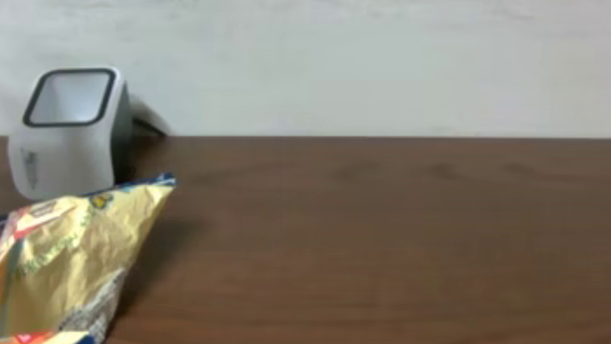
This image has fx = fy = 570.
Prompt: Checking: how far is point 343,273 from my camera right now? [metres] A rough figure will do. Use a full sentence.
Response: Point 343,273 lies at roughly 0.40 metres from the camera.

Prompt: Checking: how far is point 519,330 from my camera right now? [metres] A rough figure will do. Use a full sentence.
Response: Point 519,330 lies at roughly 0.34 metres from the camera.

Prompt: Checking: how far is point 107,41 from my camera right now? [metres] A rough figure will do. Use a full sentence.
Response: Point 107,41 lies at roughly 0.59 metres from the camera.

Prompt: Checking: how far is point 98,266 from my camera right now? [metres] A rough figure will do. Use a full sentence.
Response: Point 98,266 lies at roughly 0.33 metres from the camera.

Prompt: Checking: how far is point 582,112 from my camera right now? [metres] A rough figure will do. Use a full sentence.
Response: Point 582,112 lies at roughly 0.59 metres from the camera.

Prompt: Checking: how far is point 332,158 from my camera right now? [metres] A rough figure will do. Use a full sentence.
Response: Point 332,158 lies at roughly 0.56 metres from the camera.

